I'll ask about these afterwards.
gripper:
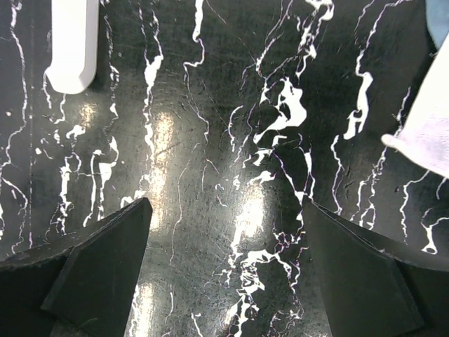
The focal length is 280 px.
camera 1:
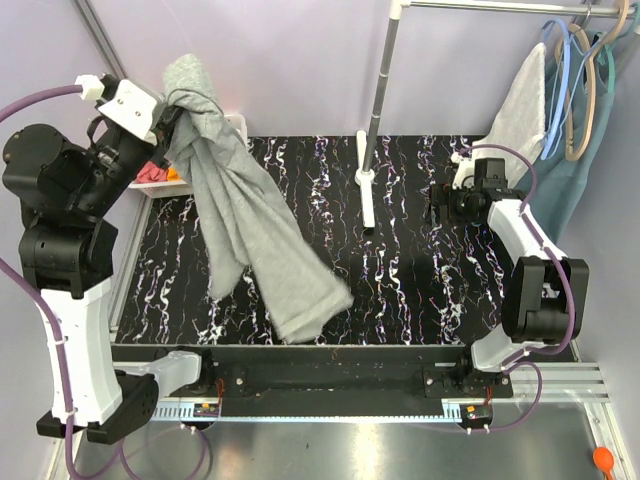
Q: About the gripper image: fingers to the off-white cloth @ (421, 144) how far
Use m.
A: That's about 0.137 m.
